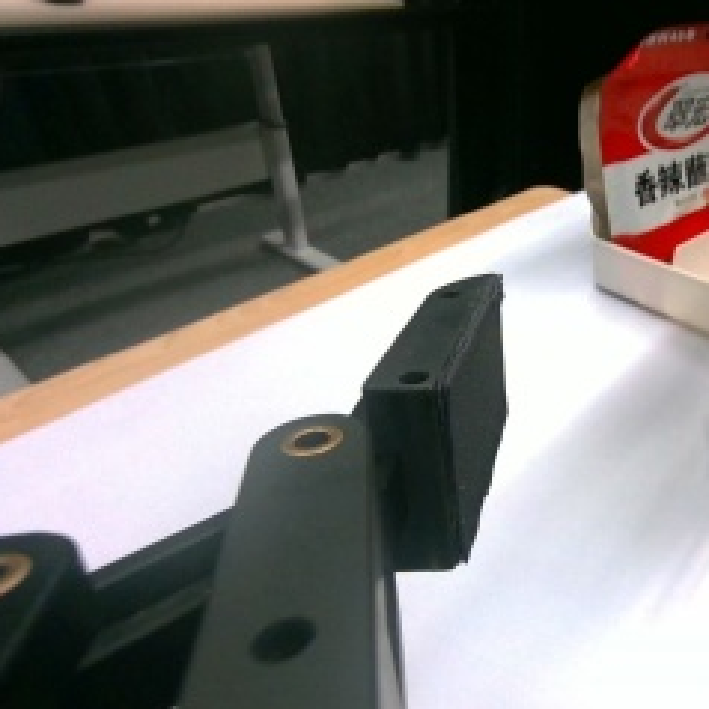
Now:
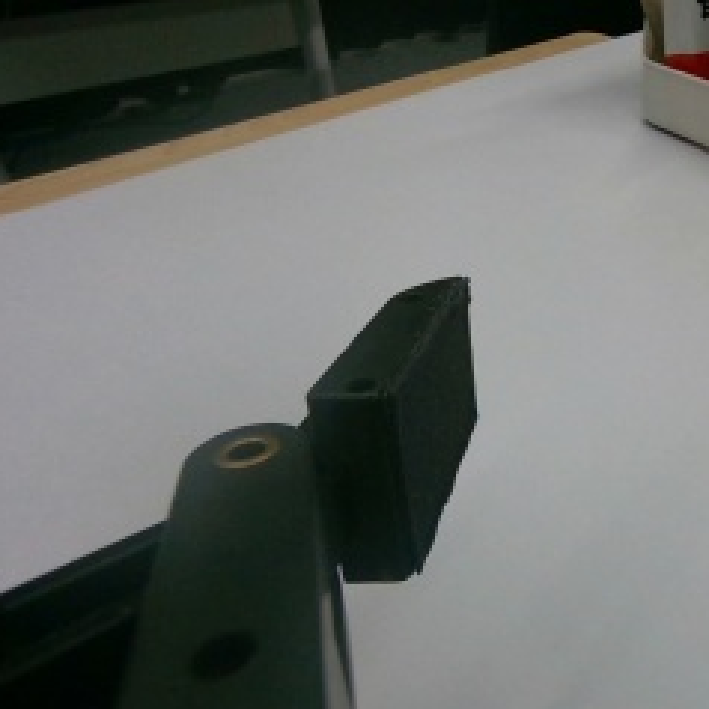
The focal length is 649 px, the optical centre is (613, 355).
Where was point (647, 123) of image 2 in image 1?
[599, 288]
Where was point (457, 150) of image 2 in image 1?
hidden
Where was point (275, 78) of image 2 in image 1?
[244, 205]
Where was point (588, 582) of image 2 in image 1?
out of view
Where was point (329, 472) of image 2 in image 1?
on the gripper
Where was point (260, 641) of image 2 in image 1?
on the gripper
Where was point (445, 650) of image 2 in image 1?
out of view
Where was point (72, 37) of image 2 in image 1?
[51, 187]
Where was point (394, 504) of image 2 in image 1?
on the gripper
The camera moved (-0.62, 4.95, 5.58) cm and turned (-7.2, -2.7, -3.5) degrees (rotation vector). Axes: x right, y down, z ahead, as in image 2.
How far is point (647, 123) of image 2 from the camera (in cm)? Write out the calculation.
Match in image 1: (599, 288)
Lens distortion: small
With the camera's turn undone = (599, 288) rotated by (7.2, 2.7, 3.5) degrees = (636, 204)
Shift in y = 204 - 123 = 81 px
Pixels from centre = 204 - 355 = -151 px
Depth = (focal length * move down - pixels from centre * move ahead) / shift = (649 * 4.95 - (-151) * 5.58) / 81 = (3212.55 - (-842.58)) / 81 = 4055.13 / 81 = 50.1 cm
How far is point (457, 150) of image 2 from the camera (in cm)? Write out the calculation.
Match in image 1: hidden, so can't triangulate
Depth ~ 43.9 cm
